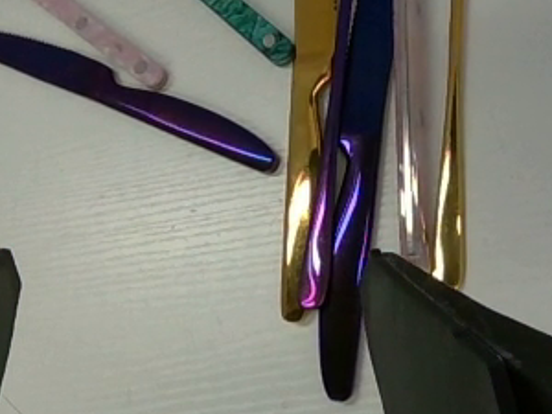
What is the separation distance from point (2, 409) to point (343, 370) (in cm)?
16.5

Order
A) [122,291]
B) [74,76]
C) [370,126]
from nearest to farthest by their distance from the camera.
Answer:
[370,126] < [122,291] < [74,76]

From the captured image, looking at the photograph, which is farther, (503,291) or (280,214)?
(280,214)

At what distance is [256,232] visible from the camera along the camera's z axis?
1.009 feet

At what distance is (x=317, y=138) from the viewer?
0.302 metres

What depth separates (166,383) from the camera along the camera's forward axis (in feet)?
1.013

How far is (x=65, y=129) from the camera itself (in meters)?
0.349

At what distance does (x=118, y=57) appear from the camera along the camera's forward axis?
0.337 meters

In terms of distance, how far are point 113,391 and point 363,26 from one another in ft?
0.622

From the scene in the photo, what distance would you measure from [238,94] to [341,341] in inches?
4.53

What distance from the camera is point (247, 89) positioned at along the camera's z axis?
32.0 cm

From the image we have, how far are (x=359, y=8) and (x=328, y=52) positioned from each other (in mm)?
22

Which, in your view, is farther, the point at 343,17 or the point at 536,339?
the point at 343,17

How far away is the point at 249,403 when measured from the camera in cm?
29.6

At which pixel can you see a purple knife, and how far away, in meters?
[137, 94], 0.334 meters

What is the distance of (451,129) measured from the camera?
287mm

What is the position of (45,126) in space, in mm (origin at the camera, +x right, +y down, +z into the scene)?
(-116, -41, 354)

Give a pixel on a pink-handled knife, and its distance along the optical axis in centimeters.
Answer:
[63, 13], 35.4 centimeters

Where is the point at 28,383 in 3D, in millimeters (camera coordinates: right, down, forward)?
(-115, 83, 331)
